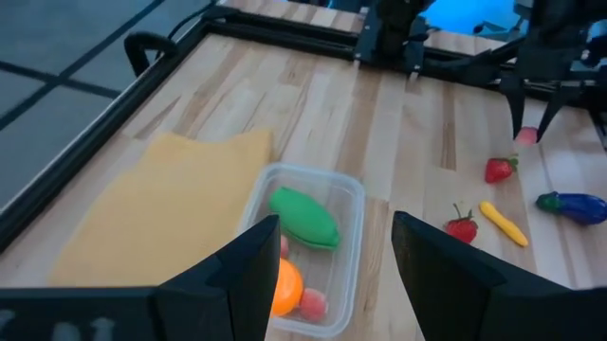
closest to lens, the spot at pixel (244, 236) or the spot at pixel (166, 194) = The spot at pixel (244, 236).
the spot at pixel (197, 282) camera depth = 6.0 centimeters.
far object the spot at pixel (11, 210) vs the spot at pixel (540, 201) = The spot at pixel (540, 201).
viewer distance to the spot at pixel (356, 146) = 45.8 centimeters.
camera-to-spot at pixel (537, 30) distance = 38.4 centimeters.
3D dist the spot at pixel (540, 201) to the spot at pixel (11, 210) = 64.7 centimeters.
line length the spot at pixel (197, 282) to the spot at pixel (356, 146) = 41.3 centimeters.
